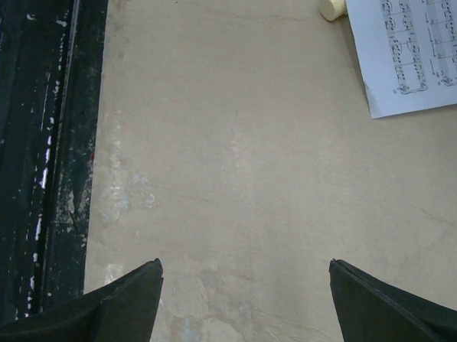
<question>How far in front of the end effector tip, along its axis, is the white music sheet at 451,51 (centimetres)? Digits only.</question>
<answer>25.5</answer>
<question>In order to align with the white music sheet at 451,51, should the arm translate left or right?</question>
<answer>right</answer>
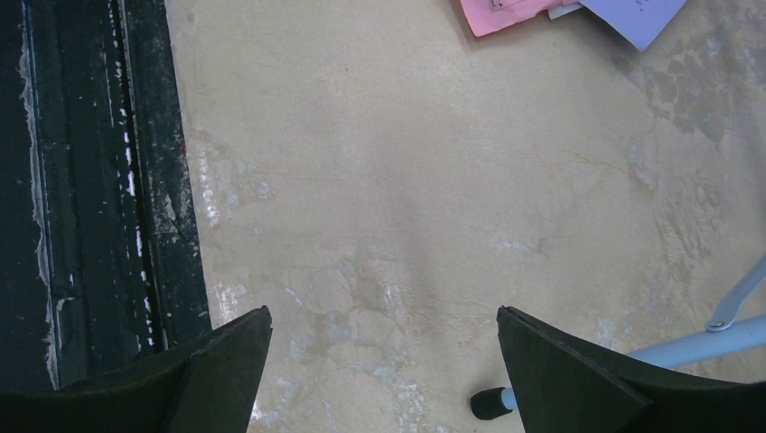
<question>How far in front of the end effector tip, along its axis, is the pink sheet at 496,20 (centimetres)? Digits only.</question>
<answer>26.0</answer>
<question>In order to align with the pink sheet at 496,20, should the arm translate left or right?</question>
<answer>right</answer>
